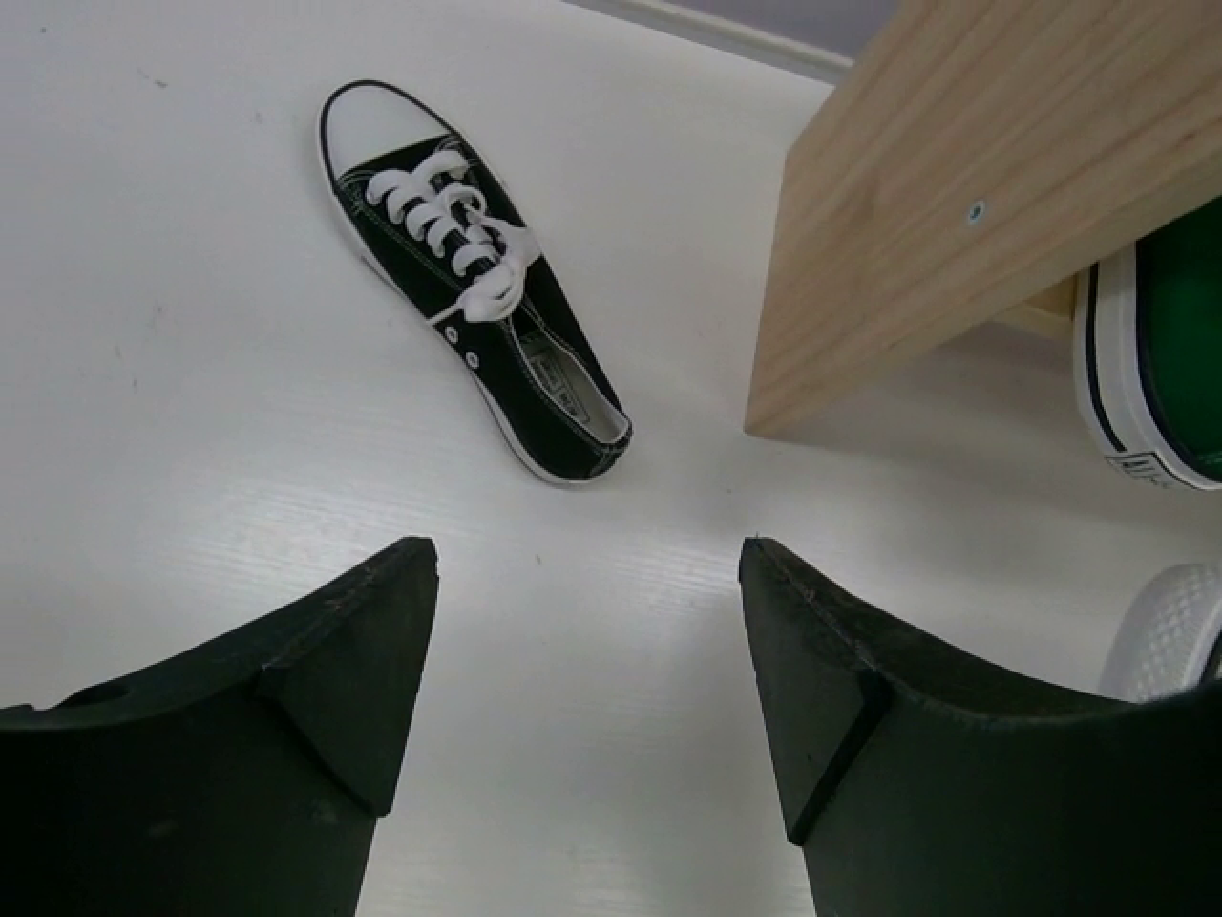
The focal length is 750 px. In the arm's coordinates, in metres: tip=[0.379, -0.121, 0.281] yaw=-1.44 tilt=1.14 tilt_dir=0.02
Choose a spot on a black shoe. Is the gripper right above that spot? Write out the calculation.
Black shoe: pixel (434, 224)
Spot straight below the gripper: (493, 614)
Offset right in the picture ≈ -0.039 m
Offset up in the picture ≈ 0.184 m
Picture right, in the arm's axes = (cos(yaw), sin(yaw)) = (cos(-1.44), sin(-1.44)) = (0.130, -0.991)
Picture up, in the arm's axes = (-sin(yaw), cos(yaw)) = (0.991, 0.130)
Move = offset right * picture right + offset up * picture up = -0.039 * (0.130, -0.991) + 0.184 * (0.991, 0.130) = (0.177, 0.063) m
Goal = tip + move = (0.379, -0.121) + (0.177, 0.063) = (0.556, -0.058) m
Distance to move = sqrt(0.177^2 + 0.063^2) = 0.188 m
Lined up (within 0.02 m)? 0.188 >= 0.02, so no
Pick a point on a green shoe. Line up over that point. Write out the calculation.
Green shoe: pixel (1148, 319)
Spot straight below the gripper: (493, 614)
Offset right in the picture ≈ 0.181 m
Offset up in the picture ≈ 0.077 m
Picture right, in the arm's axes = (cos(yaw), sin(yaw)) = (cos(-1.44), sin(-1.44)) = (0.130, -0.991)
Picture up, in the arm's axes = (-sin(yaw), cos(yaw)) = (0.991, 0.130)
Move = offset right * picture right + offset up * picture up = 0.181 * (0.130, -0.991) + 0.077 * (0.991, 0.130) = (0.100, -0.169) m
Goal = tip + move = (0.379, -0.121) + (0.100, -0.169) = (0.479, -0.290) m
Distance to move = sqrt(0.100^2 + (-0.169)^2) = 0.196 m
Lined up before the move (within 0.02 m)? 0.196 >= 0.02, so no
